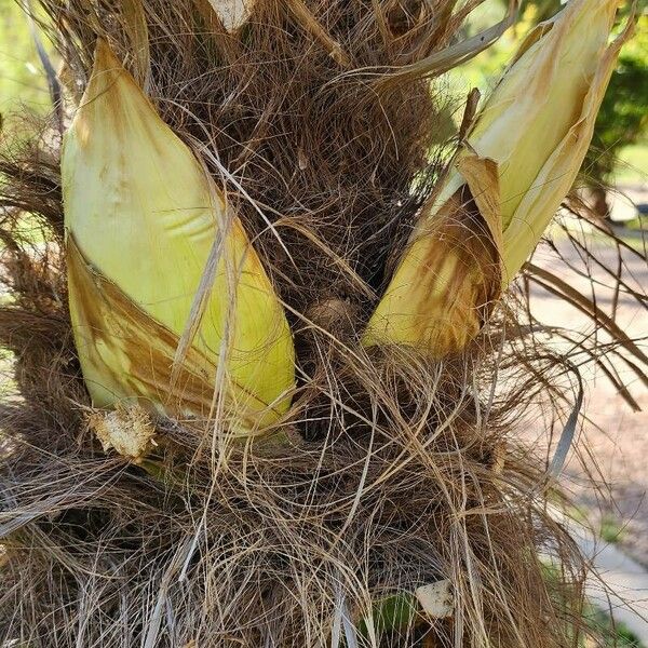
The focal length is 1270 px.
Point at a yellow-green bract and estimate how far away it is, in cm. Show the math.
Location: (162, 269)
Edge pixels: (97, 45), (237, 431)
Span in the image = sqrt((237 - 97)**2 + (431 - 45)**2) = 411 px
Actual span ~ 24.0 cm
Distance from the camera = focal length * actual span / span in the image = 1270 * 24.0 / 411 = 74.2 cm
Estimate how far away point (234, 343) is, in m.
0.76
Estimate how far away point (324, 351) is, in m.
0.81
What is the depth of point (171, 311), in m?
0.74
